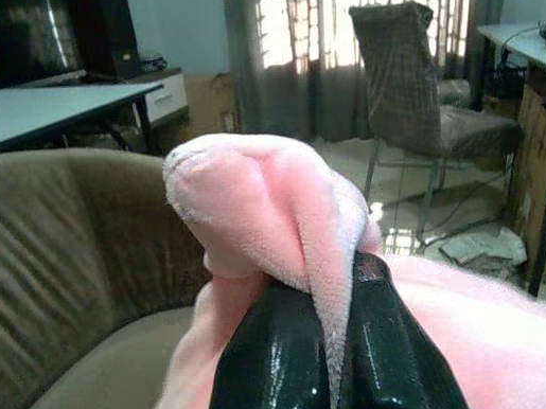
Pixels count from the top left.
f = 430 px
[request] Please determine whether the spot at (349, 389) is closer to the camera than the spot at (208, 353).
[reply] Yep
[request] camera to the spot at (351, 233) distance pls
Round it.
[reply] 3 inches
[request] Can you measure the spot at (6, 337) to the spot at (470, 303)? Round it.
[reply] 29 inches
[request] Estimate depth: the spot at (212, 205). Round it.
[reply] 3 inches
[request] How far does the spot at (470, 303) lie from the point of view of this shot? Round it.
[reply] 4 inches
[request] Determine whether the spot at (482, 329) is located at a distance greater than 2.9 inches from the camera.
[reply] Yep
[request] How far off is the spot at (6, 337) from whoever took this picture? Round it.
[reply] 26 inches
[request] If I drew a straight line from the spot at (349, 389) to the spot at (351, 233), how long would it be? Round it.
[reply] 1 inch
